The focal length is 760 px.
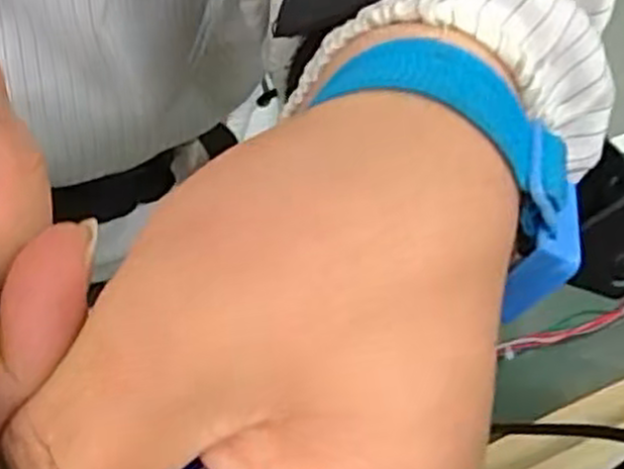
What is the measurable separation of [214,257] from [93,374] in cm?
2.6

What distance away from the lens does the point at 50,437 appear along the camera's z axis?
0.117m

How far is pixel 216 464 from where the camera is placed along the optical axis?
0.416 ft

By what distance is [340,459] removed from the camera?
4.58 inches

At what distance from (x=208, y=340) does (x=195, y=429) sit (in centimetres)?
1.6

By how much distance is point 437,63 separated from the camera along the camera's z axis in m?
0.154

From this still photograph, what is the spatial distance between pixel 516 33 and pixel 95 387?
0.111 metres

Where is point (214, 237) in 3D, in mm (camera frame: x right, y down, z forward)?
(-16, 0, 117)

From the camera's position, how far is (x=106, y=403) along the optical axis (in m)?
0.114

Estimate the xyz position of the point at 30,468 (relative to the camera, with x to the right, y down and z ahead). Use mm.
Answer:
(-45, 37, 118)

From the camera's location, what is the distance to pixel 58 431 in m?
0.117

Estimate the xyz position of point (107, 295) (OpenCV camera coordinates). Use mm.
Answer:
(-33, 10, 120)

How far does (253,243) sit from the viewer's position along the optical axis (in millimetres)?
118

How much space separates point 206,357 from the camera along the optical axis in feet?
0.374

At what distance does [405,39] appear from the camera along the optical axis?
160 mm
